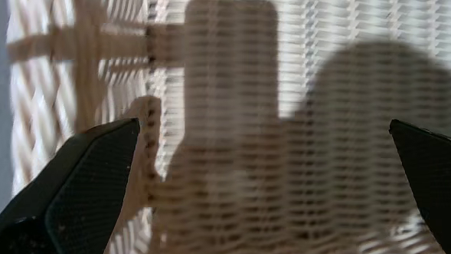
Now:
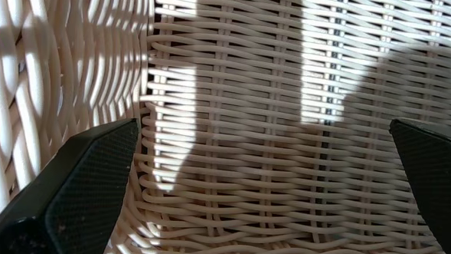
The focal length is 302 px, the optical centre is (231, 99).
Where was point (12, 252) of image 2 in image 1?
on the gripper
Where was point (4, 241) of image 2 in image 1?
on the gripper
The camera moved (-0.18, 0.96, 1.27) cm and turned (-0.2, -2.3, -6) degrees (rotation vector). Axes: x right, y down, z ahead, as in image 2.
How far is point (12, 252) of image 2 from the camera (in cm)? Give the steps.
Same point in image 1: it moves with the camera, so can't triangulate
Depth by eye ≈ 5.6 cm
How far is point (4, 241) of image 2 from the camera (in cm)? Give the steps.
Same point in image 1: it moves with the camera, so can't triangulate
Depth by eye ≈ 5.5 cm
